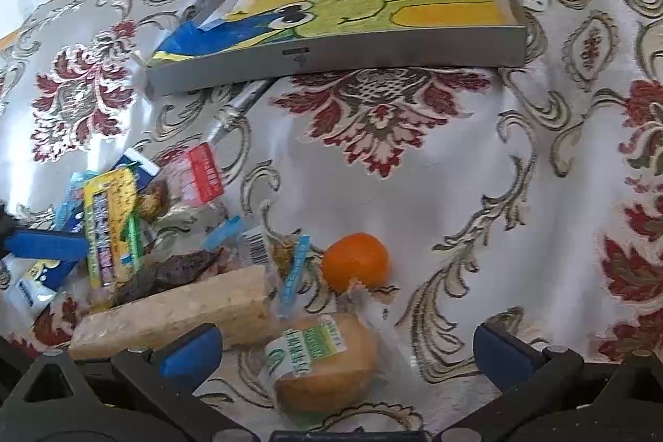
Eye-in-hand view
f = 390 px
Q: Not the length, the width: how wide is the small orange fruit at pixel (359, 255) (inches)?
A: Looks like 1.0in.
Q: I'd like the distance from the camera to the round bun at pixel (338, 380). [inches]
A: Around 6.0in.
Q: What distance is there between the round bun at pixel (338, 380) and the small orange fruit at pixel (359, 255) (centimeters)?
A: It comes to 7.4cm.
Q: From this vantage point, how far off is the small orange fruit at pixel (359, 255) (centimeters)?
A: The depth is 20.8cm.
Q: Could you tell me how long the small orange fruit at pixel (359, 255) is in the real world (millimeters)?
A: 38mm.
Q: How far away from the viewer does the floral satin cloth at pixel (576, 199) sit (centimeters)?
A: Close to 18.3cm.
